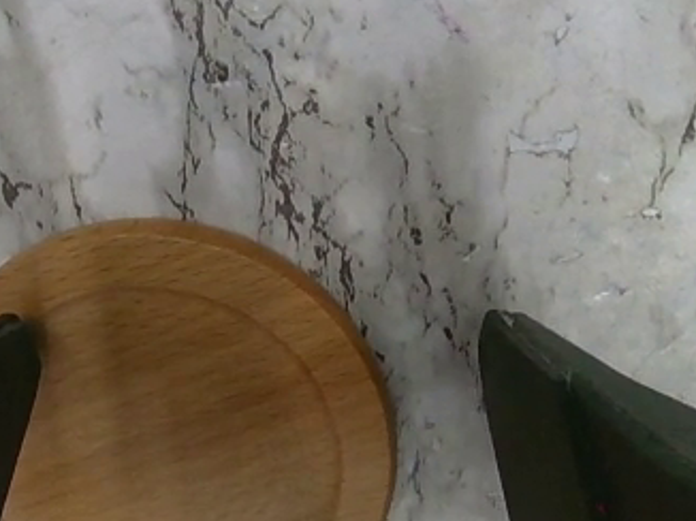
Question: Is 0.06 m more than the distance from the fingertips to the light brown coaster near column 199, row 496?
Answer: yep

